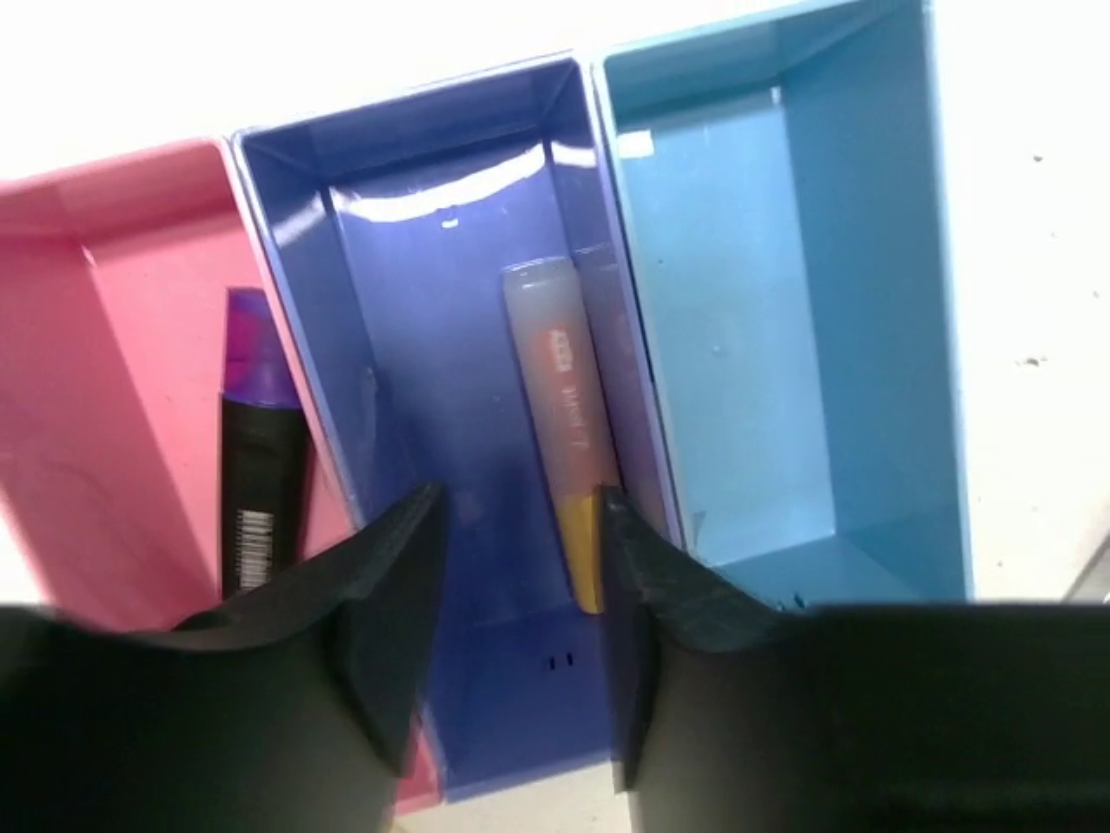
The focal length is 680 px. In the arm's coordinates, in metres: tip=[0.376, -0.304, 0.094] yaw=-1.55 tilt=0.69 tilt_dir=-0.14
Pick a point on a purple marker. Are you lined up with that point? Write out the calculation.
Purple marker: at (264, 429)
Going straight down, the gripper lands at: (497, 425)
Offset right in the picture: about -0.070 m
Offset up in the picture: about 0.004 m
Picture right, in the arm's axes = (cos(yaw), sin(yaw)) = (cos(-1.55), sin(-1.55)) = (0.021, -1.000)
Picture up, in the arm's axes = (-sin(yaw), cos(yaw)) = (1.000, 0.021)
Move = offset right * picture right + offset up * picture up = -0.070 * (0.021, -1.000) + 0.004 * (1.000, 0.021) = (0.003, 0.070) m
New position = tip + move = (0.376, -0.304) + (0.003, 0.070) = (0.379, -0.234) m
Distance to move = sqrt(0.003^2 + 0.070^2) = 0.070 m
Lined up (within 0.02 m)? 0.070 >= 0.02, so no
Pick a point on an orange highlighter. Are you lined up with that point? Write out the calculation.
Orange highlighter: at (548, 325)
Going straight down, the gripper lands at: (497, 425)
Offset right in the picture: about 0.015 m
Offset up in the picture: about 0.034 m
Picture right, in the arm's axes = (cos(yaw), sin(yaw)) = (cos(-1.55), sin(-1.55)) = (0.021, -1.000)
Picture up, in the arm's axes = (-sin(yaw), cos(yaw)) = (1.000, 0.021)
Move = offset right * picture right + offset up * picture up = 0.015 * (0.021, -1.000) + 0.034 * (1.000, 0.021) = (0.034, -0.014) m
New position = tip + move = (0.376, -0.304) + (0.034, -0.014) = (0.410, -0.318) m
Distance to move = sqrt(0.034^2 + (-0.014)^2) = 0.037 m
Lined up (within 0.02 m)? 0.037 >= 0.02, so no
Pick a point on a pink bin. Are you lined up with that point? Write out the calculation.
Pink bin: at (125, 250)
Going straight down, the gripper lands at: (497, 425)
Offset right in the picture: about -0.110 m
Offset up in the picture: about 0.056 m
Picture right, in the arm's axes = (cos(yaw), sin(yaw)) = (cos(-1.55), sin(-1.55)) = (0.021, -1.000)
Picture up, in the arm's axes = (-sin(yaw), cos(yaw)) = (1.000, 0.021)
Move = offset right * picture right + offset up * picture up = -0.110 * (0.021, -1.000) + 0.056 * (1.000, 0.021) = (0.054, 0.111) m
New position = tip + move = (0.376, -0.304) + (0.054, 0.111) = (0.430, -0.193) m
Distance to move = sqrt(0.054^2 + 0.111^2) = 0.123 m
Lined up (within 0.02 m)? 0.123 >= 0.02, so no
